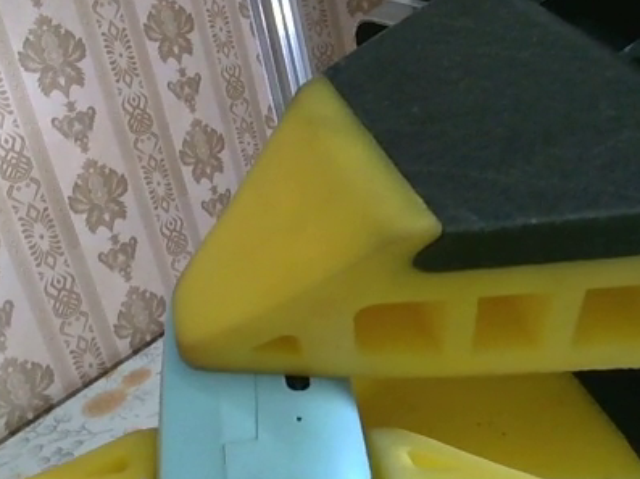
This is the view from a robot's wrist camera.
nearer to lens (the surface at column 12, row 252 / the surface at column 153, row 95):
the surface at column 12, row 252
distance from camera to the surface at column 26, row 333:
0.542 m
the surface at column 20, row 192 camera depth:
0.531 m
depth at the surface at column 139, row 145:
0.627 m
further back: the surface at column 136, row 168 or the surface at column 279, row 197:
the surface at column 136, row 168
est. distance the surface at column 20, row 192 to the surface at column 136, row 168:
0.126 m
